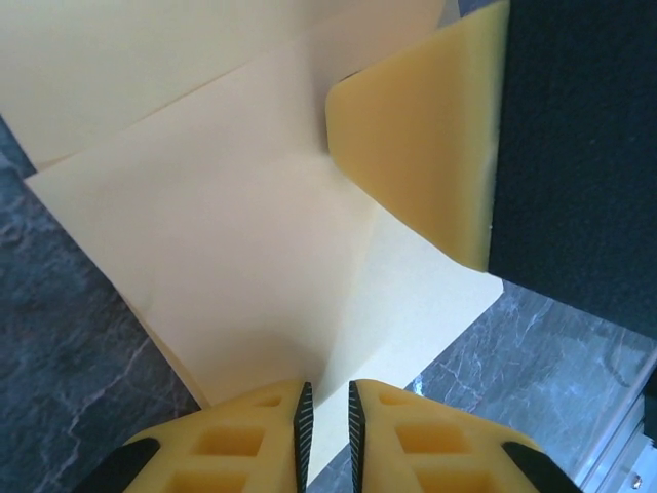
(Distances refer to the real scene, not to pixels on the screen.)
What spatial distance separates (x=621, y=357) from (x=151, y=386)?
24.9cm

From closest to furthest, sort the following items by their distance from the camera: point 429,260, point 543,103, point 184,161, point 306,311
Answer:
point 543,103, point 184,161, point 306,311, point 429,260

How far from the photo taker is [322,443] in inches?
3.98

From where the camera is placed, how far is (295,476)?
0.07m

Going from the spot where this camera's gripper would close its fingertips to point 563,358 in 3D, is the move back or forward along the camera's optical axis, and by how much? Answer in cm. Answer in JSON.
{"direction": "forward", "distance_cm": 8.3}

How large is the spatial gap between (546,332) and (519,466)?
122 millimetres

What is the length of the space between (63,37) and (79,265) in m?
0.03

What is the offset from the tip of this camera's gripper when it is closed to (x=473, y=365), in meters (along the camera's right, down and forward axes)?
(0.049, 0.005, 0.041)

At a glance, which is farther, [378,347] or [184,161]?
[378,347]

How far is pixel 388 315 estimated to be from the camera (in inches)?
4.14

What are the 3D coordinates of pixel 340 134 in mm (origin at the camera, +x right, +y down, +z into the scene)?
(3, -21, 76)

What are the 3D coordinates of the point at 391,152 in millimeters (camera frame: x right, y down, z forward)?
(11, -15, 65)

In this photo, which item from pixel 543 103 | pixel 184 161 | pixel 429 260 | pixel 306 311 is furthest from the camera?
pixel 429 260

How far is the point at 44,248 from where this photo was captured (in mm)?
59

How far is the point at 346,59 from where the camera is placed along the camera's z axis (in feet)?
0.27

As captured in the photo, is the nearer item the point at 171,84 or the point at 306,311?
the point at 171,84

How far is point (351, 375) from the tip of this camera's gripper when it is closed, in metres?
0.01

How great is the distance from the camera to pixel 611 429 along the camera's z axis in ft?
0.79

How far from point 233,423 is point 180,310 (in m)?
0.02

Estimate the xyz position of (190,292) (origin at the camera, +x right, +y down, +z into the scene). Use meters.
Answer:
(-0.024, 0.008, 0.073)

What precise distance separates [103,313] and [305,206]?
0.136 feet

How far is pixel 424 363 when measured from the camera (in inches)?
4.67

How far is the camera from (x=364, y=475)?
7.2 cm

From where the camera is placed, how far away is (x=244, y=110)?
0.07m

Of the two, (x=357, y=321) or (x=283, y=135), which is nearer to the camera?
(x=283, y=135)

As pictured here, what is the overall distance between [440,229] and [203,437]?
52mm

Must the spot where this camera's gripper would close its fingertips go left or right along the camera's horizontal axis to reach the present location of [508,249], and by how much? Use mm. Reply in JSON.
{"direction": "right", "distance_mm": 25}
